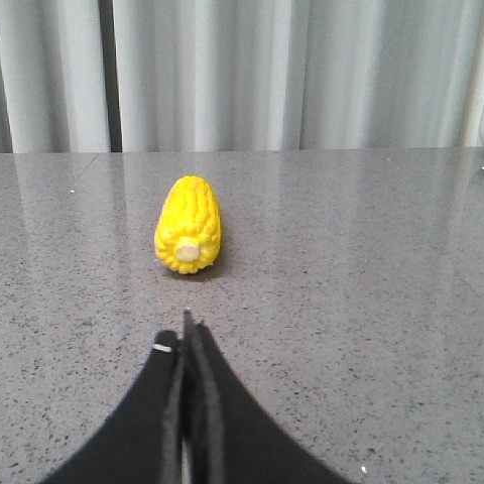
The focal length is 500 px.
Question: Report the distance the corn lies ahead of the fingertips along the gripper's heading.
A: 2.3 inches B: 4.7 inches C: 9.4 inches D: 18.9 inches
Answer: C

